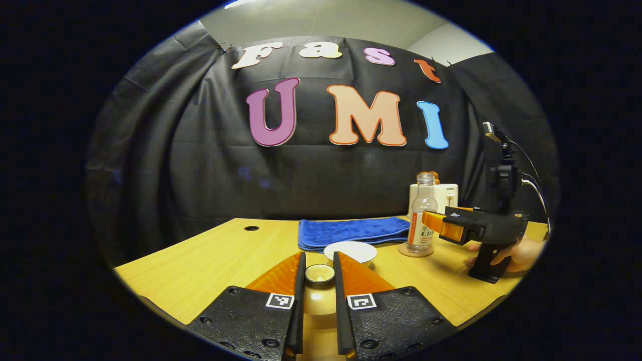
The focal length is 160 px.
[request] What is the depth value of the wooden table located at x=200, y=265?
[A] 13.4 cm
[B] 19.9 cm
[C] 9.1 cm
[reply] [B] 19.9 cm
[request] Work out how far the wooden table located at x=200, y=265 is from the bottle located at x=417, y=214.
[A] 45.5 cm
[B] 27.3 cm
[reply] [A] 45.5 cm
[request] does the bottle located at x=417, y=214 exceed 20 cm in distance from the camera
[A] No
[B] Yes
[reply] [B] Yes
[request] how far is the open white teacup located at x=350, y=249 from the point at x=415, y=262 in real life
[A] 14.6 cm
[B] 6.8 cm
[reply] [A] 14.6 cm
